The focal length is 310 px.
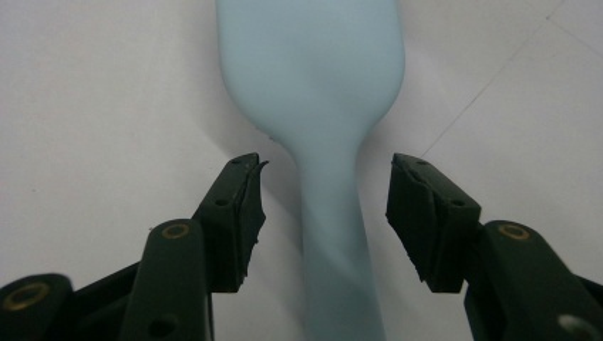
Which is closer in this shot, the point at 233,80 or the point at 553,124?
the point at 233,80

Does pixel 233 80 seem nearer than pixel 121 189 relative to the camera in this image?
Yes

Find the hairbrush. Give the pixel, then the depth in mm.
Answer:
(313,85), 92 mm

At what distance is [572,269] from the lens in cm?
13.1

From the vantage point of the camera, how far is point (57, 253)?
0.13m

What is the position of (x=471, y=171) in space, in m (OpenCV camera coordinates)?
(0.078, 0.000, 0.140)

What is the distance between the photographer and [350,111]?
9.3 cm

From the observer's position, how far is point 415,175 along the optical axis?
8.9cm

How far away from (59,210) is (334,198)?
0.396ft

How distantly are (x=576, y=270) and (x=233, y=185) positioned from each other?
149 millimetres

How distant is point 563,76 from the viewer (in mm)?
153

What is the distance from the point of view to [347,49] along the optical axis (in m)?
0.09

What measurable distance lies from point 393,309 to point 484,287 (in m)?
0.07

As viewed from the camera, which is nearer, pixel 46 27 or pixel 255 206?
pixel 255 206

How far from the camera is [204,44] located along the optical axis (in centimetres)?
15.2

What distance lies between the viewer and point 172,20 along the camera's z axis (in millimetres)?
155

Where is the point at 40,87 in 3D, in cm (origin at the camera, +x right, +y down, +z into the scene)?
(-12.3, -3.9, 14.4)

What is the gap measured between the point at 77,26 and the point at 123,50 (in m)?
0.03
